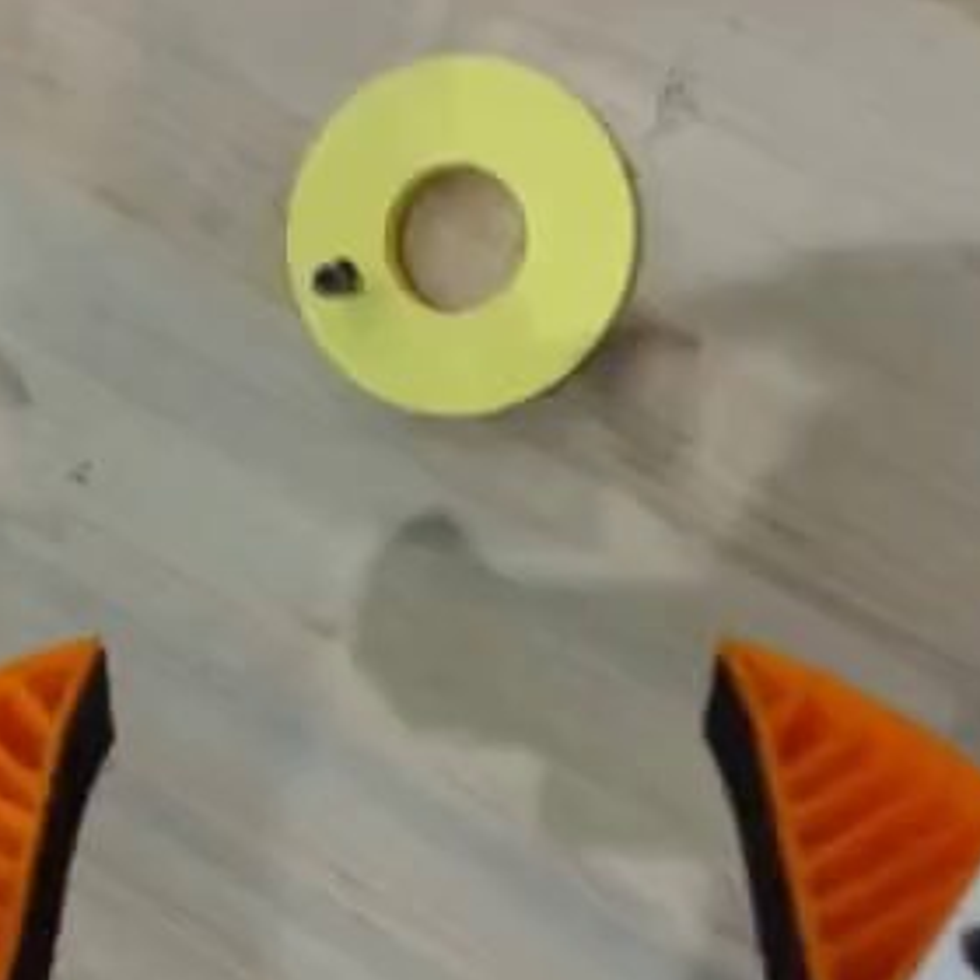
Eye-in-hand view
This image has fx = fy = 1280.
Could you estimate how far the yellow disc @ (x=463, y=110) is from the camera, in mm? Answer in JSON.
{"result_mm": 317}
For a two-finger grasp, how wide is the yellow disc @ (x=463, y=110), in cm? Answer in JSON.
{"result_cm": 8.7}
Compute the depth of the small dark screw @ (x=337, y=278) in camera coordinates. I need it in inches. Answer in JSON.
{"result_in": 13.0}
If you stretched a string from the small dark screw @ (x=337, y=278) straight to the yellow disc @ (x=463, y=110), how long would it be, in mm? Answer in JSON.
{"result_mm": 51}
